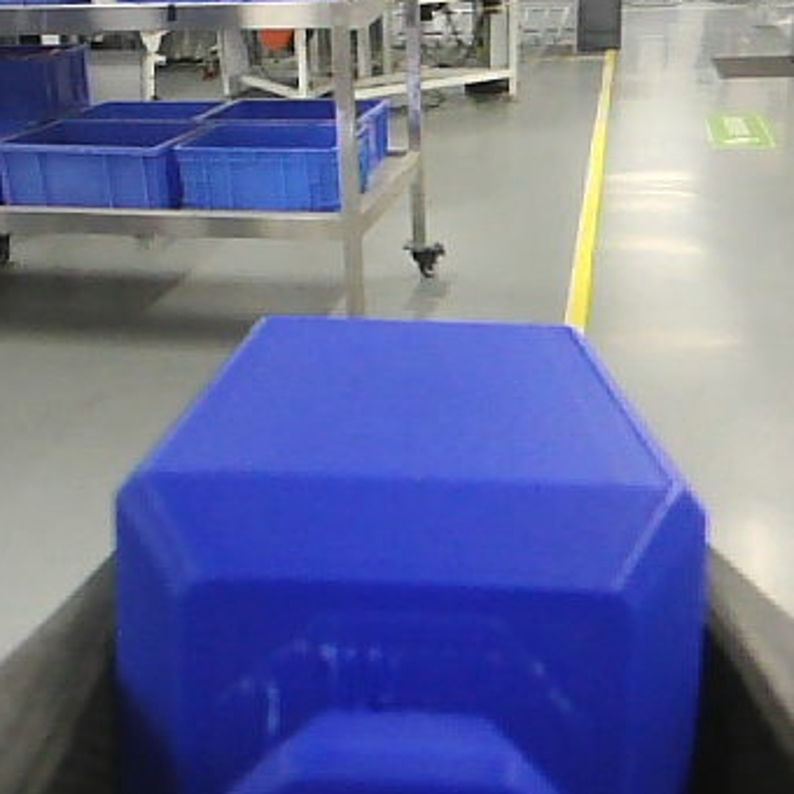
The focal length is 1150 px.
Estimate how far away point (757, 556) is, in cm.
200.3
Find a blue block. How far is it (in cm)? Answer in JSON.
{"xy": [398, 514], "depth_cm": 8.4}
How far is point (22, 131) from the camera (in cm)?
300.4
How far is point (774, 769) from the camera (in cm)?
7.9
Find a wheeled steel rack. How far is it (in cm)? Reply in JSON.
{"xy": [346, 12], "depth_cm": 248.7}
